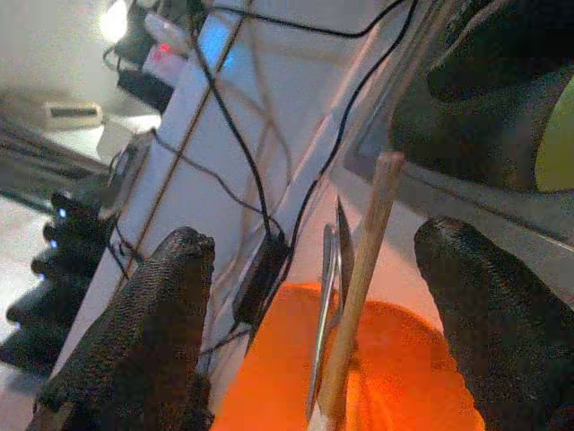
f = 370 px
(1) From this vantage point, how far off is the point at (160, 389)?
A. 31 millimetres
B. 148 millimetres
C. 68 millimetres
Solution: C
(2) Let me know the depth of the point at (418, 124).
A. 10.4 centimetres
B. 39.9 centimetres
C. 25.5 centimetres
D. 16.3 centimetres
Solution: B
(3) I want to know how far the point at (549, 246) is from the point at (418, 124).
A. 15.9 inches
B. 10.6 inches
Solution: B
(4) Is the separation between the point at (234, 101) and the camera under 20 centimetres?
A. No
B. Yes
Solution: A
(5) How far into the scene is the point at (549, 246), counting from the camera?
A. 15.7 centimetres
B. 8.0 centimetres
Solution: A
